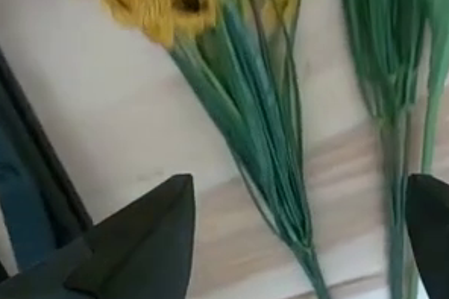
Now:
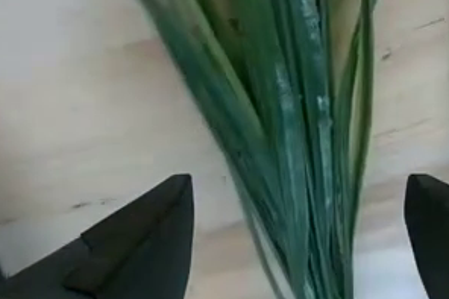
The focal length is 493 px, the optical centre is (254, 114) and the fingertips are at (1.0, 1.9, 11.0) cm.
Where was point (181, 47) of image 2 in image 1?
[194, 79]
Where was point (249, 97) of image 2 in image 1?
[231, 99]
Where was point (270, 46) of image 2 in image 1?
[239, 70]
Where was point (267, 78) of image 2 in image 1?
[239, 87]
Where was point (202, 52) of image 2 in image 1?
[205, 79]
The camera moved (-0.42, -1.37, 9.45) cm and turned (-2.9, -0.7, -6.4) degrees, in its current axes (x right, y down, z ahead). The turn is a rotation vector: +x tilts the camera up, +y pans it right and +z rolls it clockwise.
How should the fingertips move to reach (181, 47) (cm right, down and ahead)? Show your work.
Match in image 1: (194, 79)
Lens distortion: small
With the camera's turn undone = (194, 79) rotated by (2.9, 0.7, 6.4) degrees = (205, 48)
Disparity in x = 205 − 181 = 24 px
Pixels from centre = 205 − 254 = -49 px
Depth = (focal length × move right − pixels from centre × move ahead) / disparity = (493 × (-0.42) − (-49) × 9.45) / 24 = (-207.06 − (-463.05)) / 24 = 255.99 / 24 = 10.7 cm
Right of the camera = (x − centre x) × depth / focal length = (181 − 254) × 10.7 / 493 = -1.6 cm
Down from the camera = (y − centre y) × depth / focal length = (47 − 114) × 10.7 / 493 = -1.5 cm
From the fingertips = (right, down, depth) − fingertips = (-1.6, -1.5, 10.7) − (1.0, 1.9, 11.0) = (-2.6, -3.4, -0.3) cm
Is that point where the fingertips would close? no
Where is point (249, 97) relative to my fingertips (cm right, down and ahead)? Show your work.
Match in image 1: (231, 99)
Lens distortion: small
With the camera's turn undone = (231, 99) rotated by (2.9, 0.7, 6.4) degrees = (240, 72)
Disparity in y = 72 − 97 = -25 px
Pixels from centre = 72 − 114 = -42 px
Depth = (focal length × move down − pixels from centre × move ahead) / disparity = (493 × (-1.37) − (-42) × 9.45) / (-25) = (-675.41 − (-396.9)) / (-25) = -278.51 / (-25) = 11.1 cm
Right of the camera = (x − centre x) × depth / focal length = (249 − 254) × 11.1 / 493 = -0.1 cm
Down from the camera = (y − centre y) × depth / focal length = (97 − 114) × 11.1 / 493 = -0.4 cm
From the fingertips = (right, down, depth) − fingertips = (-0.1, -0.4, 11.1) − (1.0, 1.9, 11.0) = (-1.1, -2.3, 0.1) cm
Is that point where the fingertips would close? no
